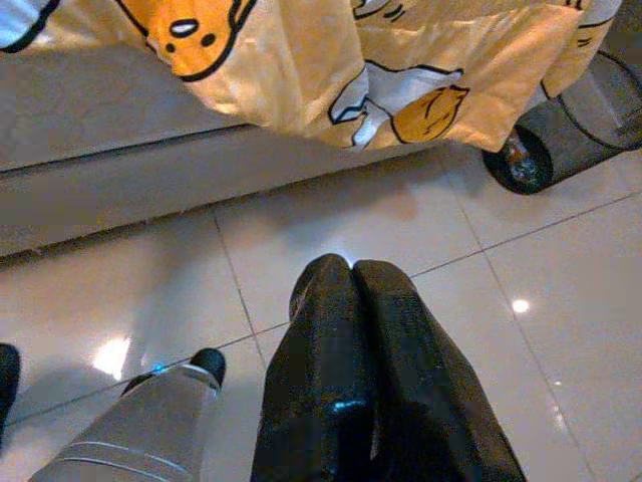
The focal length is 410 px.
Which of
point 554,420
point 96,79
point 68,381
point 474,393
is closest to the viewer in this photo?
point 474,393

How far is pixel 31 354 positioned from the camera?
672 millimetres

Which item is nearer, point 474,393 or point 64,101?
point 474,393

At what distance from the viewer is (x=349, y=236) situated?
861 millimetres

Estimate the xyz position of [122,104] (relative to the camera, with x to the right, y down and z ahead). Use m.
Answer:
(-0.213, -0.146, 0.446)

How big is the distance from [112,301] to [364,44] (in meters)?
0.588

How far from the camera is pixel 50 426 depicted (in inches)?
25.59

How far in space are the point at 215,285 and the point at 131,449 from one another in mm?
585

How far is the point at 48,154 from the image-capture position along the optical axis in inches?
18.75

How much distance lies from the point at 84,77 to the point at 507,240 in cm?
86.4

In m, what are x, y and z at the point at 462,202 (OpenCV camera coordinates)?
(0.332, -0.084, 0.941)

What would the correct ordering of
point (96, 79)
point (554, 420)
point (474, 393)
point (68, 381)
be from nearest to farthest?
point (474, 393)
point (96, 79)
point (68, 381)
point (554, 420)

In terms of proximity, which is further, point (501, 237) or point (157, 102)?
point (501, 237)

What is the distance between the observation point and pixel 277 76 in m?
0.365

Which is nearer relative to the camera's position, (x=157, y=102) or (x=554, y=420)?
(x=157, y=102)

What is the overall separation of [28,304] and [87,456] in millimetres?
643

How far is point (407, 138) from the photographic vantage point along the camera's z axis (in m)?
0.690

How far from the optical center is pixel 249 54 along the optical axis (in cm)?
32.7

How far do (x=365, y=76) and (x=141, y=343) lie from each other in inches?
22.27

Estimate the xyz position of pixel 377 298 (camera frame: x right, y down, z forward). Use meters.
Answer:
(0.011, 0.011, 0.073)

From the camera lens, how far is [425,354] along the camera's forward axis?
2.48 inches

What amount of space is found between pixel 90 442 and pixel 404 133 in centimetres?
60.8

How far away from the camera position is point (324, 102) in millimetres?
463
